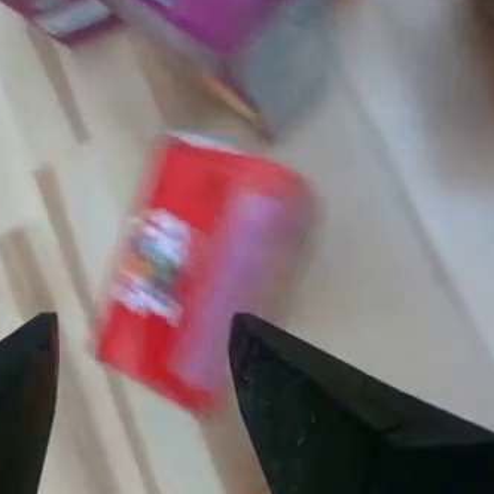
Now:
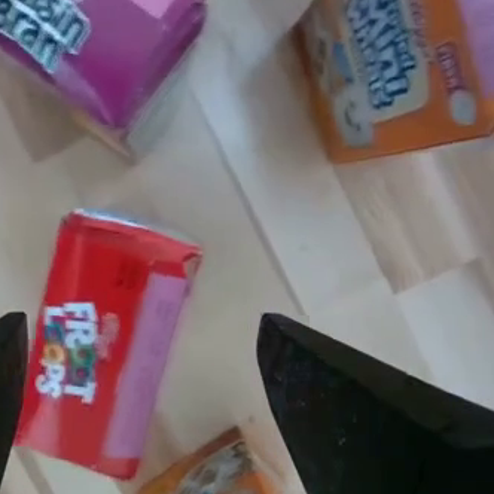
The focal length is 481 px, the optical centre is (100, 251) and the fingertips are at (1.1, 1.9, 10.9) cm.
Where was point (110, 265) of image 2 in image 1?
[198, 179]
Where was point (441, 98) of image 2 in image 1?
out of view
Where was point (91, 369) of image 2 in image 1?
[175, 287]
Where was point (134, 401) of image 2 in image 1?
[215, 325]
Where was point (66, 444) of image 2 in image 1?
[145, 362]
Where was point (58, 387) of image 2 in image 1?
[143, 302]
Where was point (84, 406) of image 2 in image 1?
[166, 327]
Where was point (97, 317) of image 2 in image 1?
[182, 232]
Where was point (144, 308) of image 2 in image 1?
[229, 225]
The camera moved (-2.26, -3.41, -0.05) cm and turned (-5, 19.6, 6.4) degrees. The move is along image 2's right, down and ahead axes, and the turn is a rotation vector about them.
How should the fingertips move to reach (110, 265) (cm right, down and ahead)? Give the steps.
Match in image 1: (198, 179)
Lens distortion: small
With the camera's turn undone = (198, 179) rotated by (5, -19.6, -6.4) degrees = (21, 134)
Shift in y = 134 - 265 = -131 px
Pixels from centre = 134 - 251 = -117 px
Depth = (focal length * move down - pixels from centre * move ahead) / shift = (481 * (-3.41) - (-117) * (-0.05)) / (-131) = (-1640.21 - 5.85) / (-131) = -1646.06 / (-131) = 12.6 cm
Right of the camera = (x - centre x) * depth / focal length = (110 - 100) * 12.6 / 481 = 0.3 cm
Down from the camera = (y - centre y) * depth / focal length = (265 - 251) * 12.6 / 481 = 0.4 cm
Offset = (right, down, depth) - fingertips = (0.3, 0.4, 12.6) - (1.1, 1.9, 10.9) = (-0.8, -1.5, 1.7) cm
If I closed now, would that point be between the fingertips? no
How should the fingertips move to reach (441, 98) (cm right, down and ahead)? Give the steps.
Match in image 1: out of view, so can't triangulate
Estimated depth ~ 13.6 cm
Right of the camera ~ 9.8 cm
Down from the camera ~ -4.4 cm
Offset = (right, down, depth) - fingertips = (9.8, -4.4, 13.6) - (1.1, 1.9, 10.9) = (8.7, -6.3, 2.7) cm
If I closed now, would that point be between the fingertips? no
